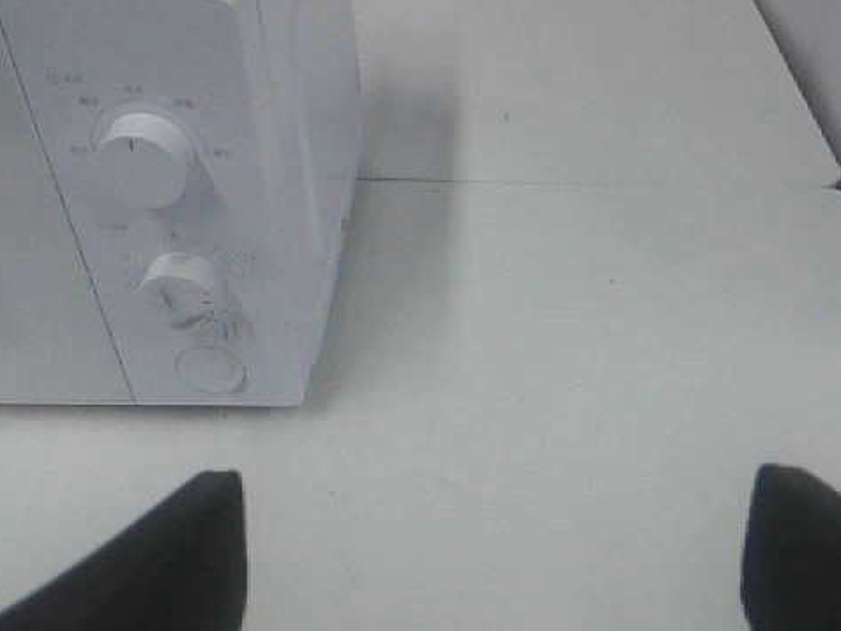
(1) If arms enter from the left and right edges of the photo and the nearer arm always does the grasp, should the right arm take the smaller round button at [211, 370]?
Solution: No
(2) To get the smaller round button at [211, 370] more centred, should the arm rotate the camera a bit right?
Solution: No
